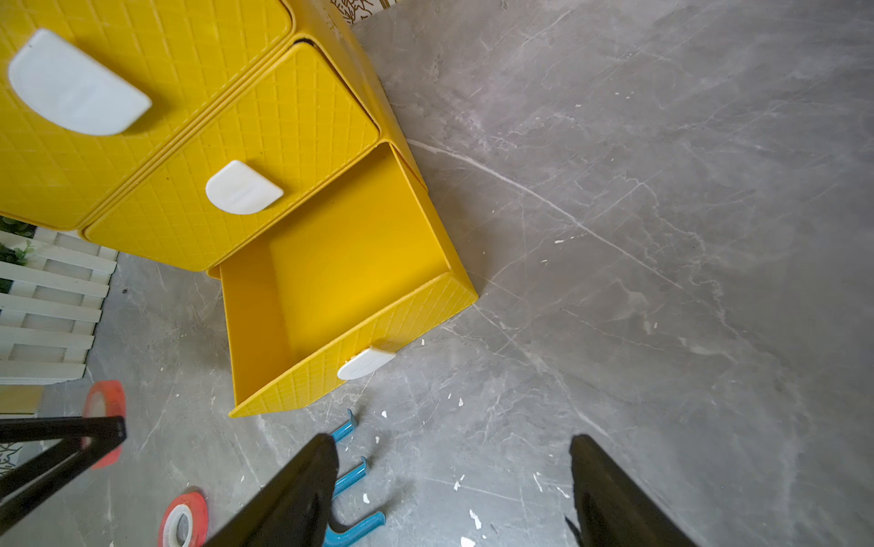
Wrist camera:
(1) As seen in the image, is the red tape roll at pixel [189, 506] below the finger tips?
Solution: yes
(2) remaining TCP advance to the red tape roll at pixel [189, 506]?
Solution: 3.9 inches
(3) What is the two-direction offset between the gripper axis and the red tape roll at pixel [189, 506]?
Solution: 9.3 inches left, 8.3 inches down
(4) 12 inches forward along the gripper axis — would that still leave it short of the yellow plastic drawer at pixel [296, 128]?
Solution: no
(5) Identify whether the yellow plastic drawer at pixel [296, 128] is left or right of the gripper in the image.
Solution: left
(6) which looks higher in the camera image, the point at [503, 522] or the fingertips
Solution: the fingertips
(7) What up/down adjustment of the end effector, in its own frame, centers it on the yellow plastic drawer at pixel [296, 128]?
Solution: 3.1 inches up
